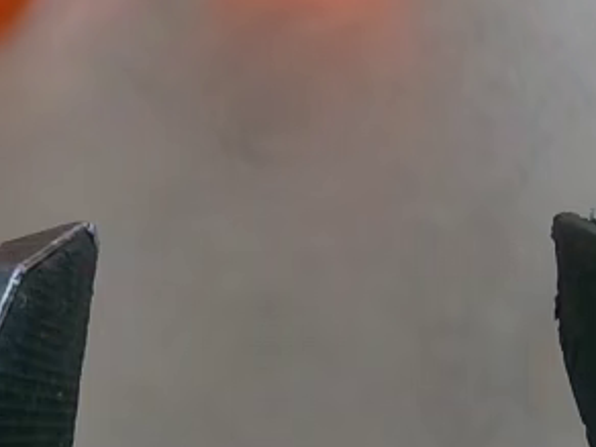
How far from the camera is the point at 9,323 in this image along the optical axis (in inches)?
2.74

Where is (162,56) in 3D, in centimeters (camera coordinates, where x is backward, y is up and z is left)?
(-20.2, 4.3, 3.5)

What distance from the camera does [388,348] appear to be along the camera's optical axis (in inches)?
5.83

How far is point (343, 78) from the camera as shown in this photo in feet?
0.608

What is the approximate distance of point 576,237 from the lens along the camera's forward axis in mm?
99

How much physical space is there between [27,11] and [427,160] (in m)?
0.126

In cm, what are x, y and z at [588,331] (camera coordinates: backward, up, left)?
(-9.4, -1.2, -3.3)

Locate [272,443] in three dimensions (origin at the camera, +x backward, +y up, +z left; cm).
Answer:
(-13.9, -3.8, 0.5)

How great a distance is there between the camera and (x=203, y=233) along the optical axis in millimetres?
171

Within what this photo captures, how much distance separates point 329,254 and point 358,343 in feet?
0.070

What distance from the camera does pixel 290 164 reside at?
177 millimetres

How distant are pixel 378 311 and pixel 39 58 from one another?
0.120 metres

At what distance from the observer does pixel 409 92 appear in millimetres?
179

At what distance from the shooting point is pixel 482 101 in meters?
0.175

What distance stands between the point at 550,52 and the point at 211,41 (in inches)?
3.17

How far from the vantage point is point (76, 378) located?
0.092 meters

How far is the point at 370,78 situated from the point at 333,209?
0.035m

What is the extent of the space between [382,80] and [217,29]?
4.7 centimetres
